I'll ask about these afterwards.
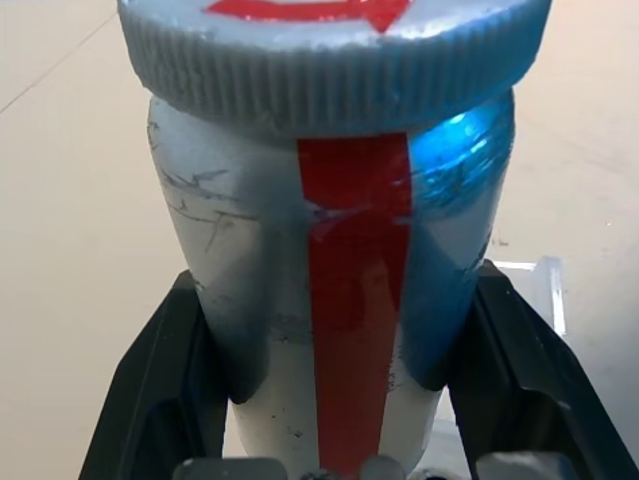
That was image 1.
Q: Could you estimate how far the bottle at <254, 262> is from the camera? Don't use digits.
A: Three inches.
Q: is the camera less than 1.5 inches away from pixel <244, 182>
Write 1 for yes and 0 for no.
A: 0
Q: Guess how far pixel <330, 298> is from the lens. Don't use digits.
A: Three inches.
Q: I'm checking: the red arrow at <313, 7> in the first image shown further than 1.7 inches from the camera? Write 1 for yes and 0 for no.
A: 1
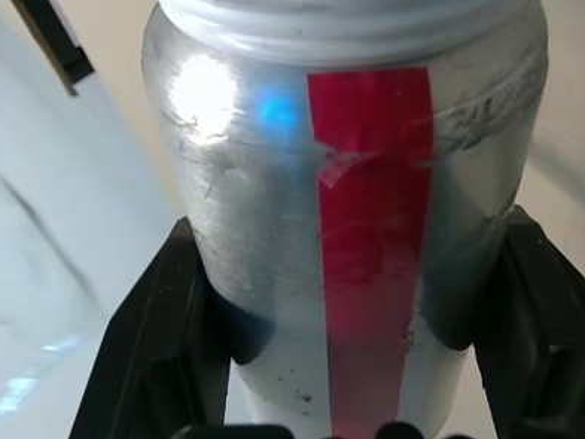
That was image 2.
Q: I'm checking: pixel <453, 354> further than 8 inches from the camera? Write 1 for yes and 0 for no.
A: 0
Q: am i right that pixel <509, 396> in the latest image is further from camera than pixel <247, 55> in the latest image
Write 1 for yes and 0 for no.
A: 1
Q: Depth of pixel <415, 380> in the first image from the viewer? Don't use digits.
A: Four inches.
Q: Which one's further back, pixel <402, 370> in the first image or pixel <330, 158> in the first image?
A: Pixel <402, 370> in the first image.
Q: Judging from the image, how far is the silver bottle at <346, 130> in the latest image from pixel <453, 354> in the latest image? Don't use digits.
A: Two inches.
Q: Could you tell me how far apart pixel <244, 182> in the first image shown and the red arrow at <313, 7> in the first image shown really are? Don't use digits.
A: One inch.
